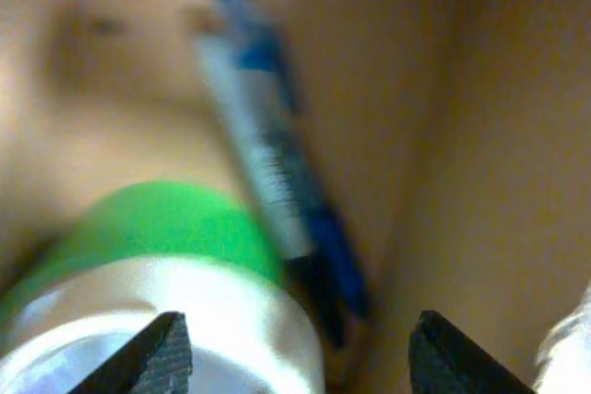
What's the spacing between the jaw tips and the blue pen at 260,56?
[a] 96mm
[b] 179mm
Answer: a
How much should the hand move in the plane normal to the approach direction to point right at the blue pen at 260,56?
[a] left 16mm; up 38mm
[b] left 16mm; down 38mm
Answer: a
